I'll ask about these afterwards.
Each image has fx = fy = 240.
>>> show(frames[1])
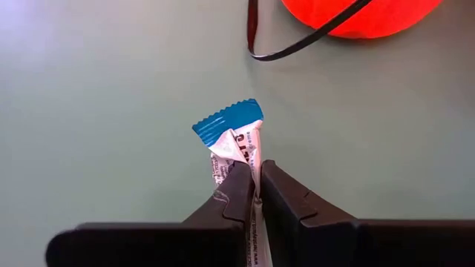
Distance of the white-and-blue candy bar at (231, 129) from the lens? 11.2 cm.
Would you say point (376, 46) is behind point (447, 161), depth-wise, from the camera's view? Yes.
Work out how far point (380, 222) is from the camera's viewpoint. 3.7 cm.
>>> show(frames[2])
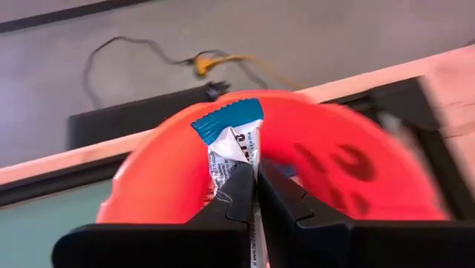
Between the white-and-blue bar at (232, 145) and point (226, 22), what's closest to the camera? The white-and-blue bar at (232, 145).
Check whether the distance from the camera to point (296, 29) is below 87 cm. No.
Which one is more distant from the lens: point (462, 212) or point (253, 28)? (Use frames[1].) Point (253, 28).
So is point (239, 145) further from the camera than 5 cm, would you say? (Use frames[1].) Yes.
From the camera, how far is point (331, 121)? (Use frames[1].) 20.3 cm.
